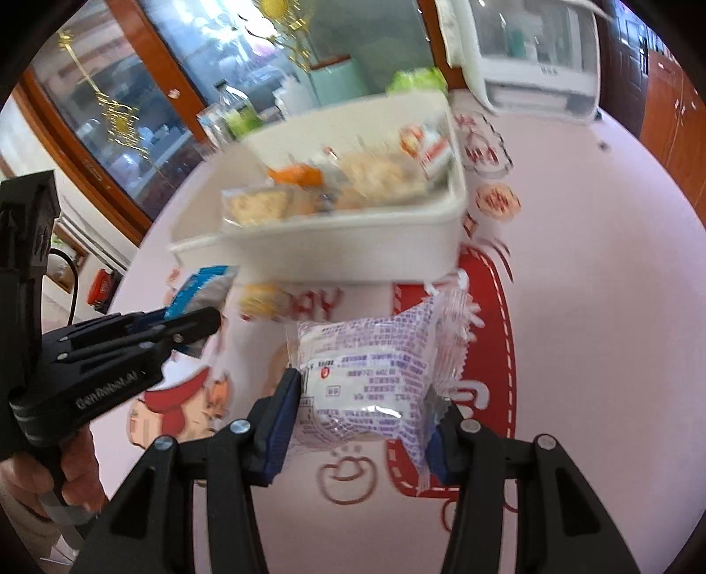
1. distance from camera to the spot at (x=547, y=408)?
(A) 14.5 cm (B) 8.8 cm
(A)
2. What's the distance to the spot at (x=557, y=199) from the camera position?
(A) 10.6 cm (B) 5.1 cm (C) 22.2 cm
(C)
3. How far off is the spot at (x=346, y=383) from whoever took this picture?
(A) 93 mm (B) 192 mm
(A)
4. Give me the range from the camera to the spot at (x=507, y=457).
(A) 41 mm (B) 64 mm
(B)
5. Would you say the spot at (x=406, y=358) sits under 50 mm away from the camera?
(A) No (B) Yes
(A)
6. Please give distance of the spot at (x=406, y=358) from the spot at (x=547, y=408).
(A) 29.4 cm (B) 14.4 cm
(B)
